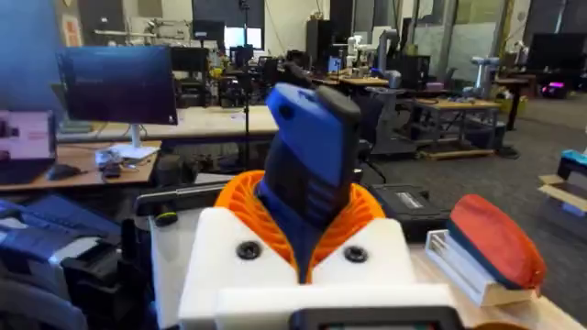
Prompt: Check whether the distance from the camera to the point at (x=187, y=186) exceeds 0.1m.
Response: Yes.

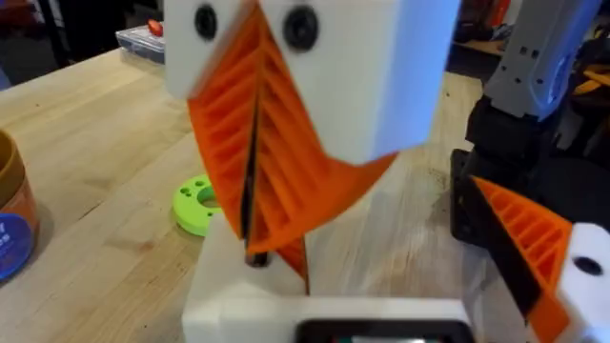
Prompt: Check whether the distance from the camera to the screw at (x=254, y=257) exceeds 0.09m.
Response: Yes.

